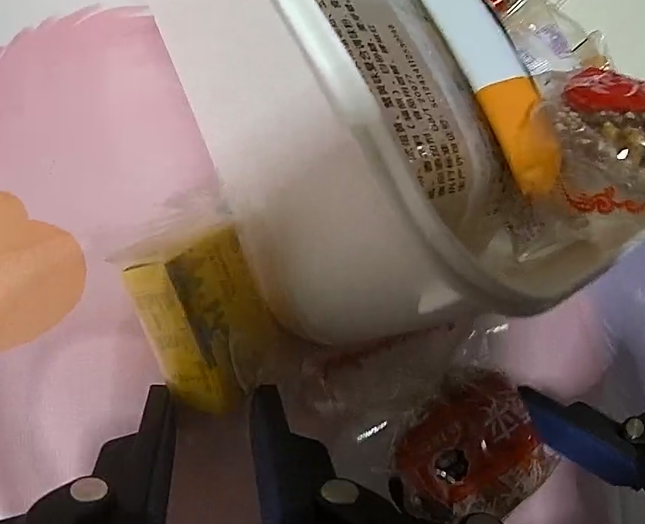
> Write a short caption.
Gripper jaws reach in near a tilted white container and wrapped packets on a pink surface.
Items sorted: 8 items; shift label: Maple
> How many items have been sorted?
8 items
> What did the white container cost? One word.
Unknown
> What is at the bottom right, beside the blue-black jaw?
It is a red item in a clear, crinkly plastic wrapper.
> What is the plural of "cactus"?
Cacti or cactuses
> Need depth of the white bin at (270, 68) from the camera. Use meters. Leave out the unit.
0.089
